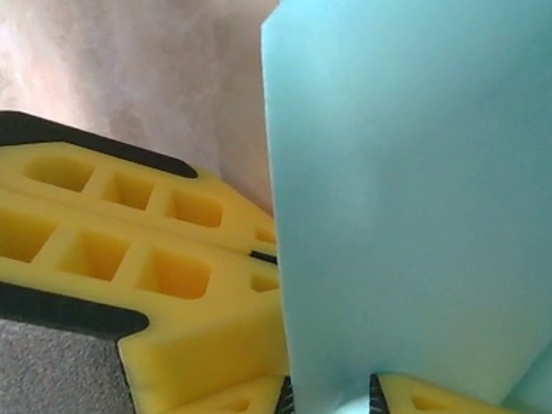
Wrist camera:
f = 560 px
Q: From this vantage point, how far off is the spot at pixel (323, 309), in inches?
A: 3.4 inches.
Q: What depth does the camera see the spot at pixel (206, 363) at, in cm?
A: 7.9 centimeters.
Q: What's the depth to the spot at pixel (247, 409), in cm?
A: 7.9 centimeters.
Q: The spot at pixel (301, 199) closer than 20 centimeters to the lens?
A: Yes.
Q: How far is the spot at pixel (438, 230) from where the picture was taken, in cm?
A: 7.2 centimeters.
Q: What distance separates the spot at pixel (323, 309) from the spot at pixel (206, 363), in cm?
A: 1.9 centimeters.
